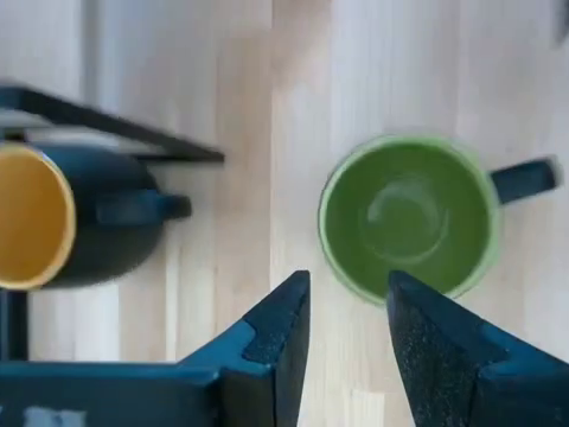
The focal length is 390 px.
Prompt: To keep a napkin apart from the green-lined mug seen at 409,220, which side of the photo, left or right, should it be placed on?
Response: Left

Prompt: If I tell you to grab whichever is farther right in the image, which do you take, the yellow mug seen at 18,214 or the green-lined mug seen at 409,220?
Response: The green-lined mug

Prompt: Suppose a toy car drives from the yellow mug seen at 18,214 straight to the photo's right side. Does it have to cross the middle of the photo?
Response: Yes

